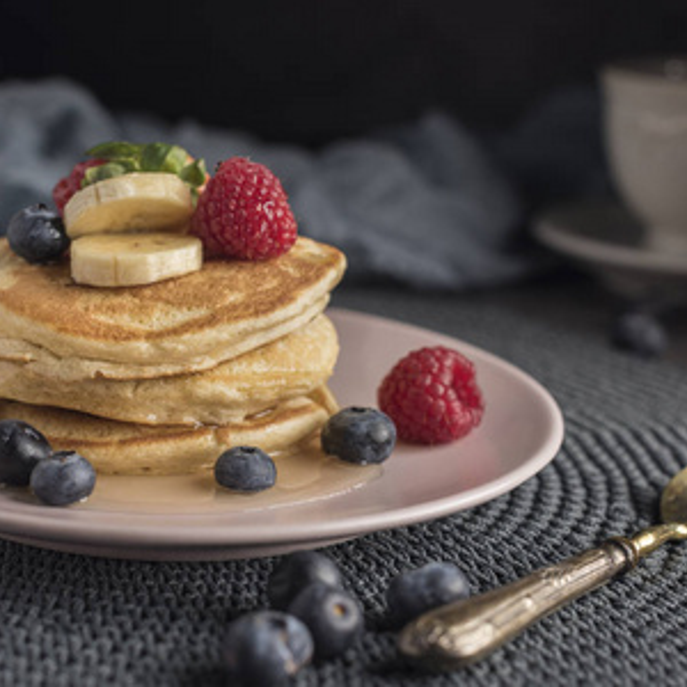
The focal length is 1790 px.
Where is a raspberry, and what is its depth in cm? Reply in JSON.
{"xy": [243, 214], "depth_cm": 39.3}
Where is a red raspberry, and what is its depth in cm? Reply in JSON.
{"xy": [431, 397], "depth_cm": 39.4}
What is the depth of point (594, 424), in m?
0.449
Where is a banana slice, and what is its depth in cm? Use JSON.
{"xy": [133, 257], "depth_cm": 38.2}
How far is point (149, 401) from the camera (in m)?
0.377
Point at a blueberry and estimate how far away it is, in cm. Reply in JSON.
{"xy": [424, 591], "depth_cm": 33.7}
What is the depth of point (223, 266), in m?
0.399
